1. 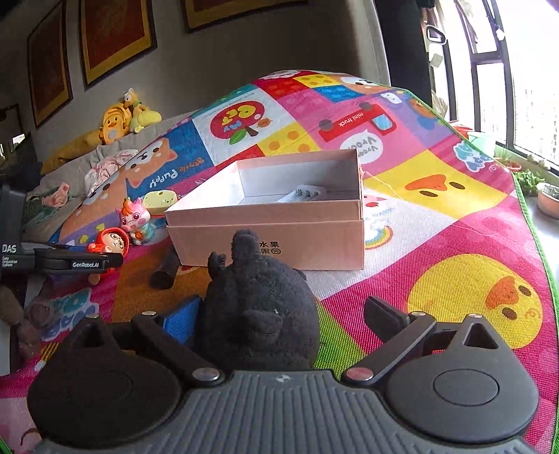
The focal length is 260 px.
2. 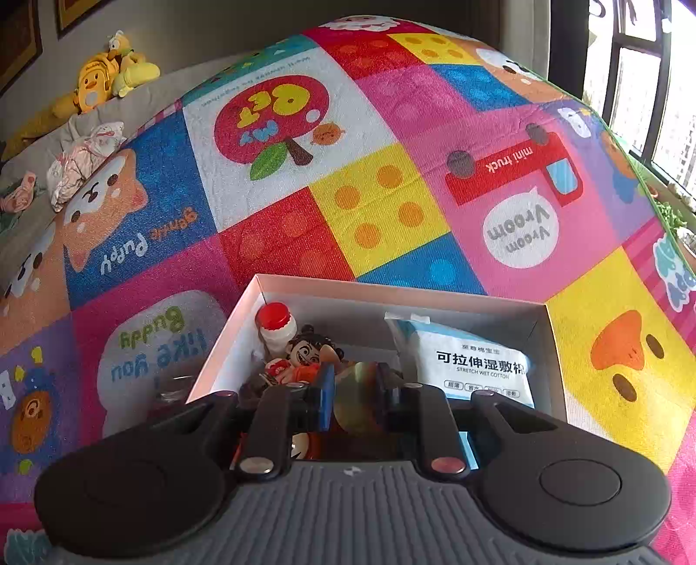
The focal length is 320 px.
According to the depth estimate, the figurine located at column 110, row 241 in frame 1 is 29 cm from the camera.
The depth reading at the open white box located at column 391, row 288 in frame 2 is 20 cm.
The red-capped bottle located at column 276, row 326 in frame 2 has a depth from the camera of 21 cm.
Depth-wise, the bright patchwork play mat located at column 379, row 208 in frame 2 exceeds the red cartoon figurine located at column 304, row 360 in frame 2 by 8 cm.
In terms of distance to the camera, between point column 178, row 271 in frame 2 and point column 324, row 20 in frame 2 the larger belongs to point column 324, row 20 in frame 2.
